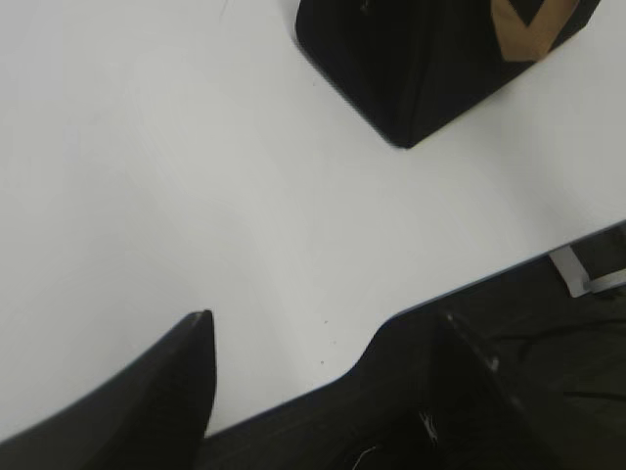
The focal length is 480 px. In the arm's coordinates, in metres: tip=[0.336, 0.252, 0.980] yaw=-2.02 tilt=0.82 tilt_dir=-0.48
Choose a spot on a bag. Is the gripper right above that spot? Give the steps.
Bag: at (411, 68)
Going straight down, the gripper lands at: (305, 410)
Gap right in the picture: about 0.066 m
Gap up in the picture: about 0.207 m
Picture right, in the arm's axes = (cos(yaw), sin(yaw)) = (cos(-2.02), sin(-2.02)) = (-0.434, -0.901)
Picture up, in the arm's axes = (-sin(yaw), cos(yaw)) = (0.901, -0.434)
Move = gap right * picture right + gap up * picture up = 0.066 * (-0.434, -0.901) + 0.207 * (0.901, -0.434) = (0.158, -0.149) m
Goal = tip + move = (0.336, 0.252) + (0.158, -0.149) = (0.494, 0.103) m
Distance to move = sqrt(0.158^2 + (-0.149)^2) = 0.217 m
Lined up (within 0.02 m)? 0.217 >= 0.02, so no
